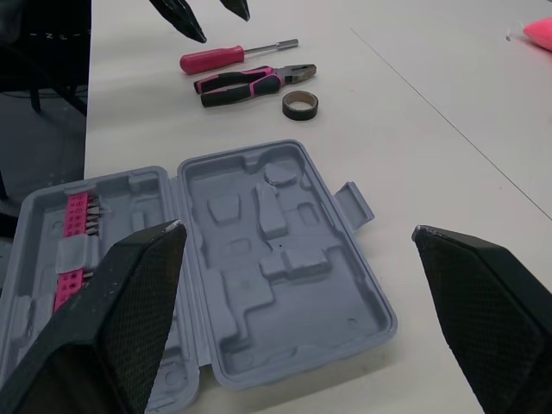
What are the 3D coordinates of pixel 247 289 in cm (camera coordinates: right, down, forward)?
(-2.1, 5.7, 24.0)

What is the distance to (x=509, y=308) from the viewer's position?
0.205 feet

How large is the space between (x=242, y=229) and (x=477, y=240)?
8.27 inches

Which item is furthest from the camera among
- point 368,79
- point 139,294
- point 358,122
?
point 368,79

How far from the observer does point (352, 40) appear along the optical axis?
49.2 cm

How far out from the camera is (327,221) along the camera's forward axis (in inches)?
10.80

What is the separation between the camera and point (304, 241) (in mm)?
265

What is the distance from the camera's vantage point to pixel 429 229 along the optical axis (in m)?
0.095

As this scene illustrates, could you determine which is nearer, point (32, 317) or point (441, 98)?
point (32, 317)

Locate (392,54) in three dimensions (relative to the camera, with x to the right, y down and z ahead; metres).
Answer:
(0.164, -0.219, 0.470)

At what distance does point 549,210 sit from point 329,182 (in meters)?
0.200

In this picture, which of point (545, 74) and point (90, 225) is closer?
point (90, 225)

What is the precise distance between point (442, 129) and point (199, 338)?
33.0cm

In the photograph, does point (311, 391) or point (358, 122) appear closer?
point (311, 391)

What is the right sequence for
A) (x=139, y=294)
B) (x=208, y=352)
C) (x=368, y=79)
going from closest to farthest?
1. (x=139, y=294)
2. (x=208, y=352)
3. (x=368, y=79)

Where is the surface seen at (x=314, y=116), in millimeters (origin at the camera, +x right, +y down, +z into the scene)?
(43, -106, 382)

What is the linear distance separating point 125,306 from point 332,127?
340 mm

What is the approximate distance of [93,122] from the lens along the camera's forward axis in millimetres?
379

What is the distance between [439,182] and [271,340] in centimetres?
21.9

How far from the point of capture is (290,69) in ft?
1.364

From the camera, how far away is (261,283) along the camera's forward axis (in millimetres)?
243

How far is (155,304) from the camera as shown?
75 millimetres

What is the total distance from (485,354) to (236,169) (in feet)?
0.886
